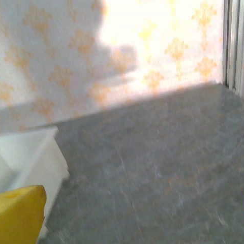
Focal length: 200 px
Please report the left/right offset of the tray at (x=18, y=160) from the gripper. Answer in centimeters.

20.8 left

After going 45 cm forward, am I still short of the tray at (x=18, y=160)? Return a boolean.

false

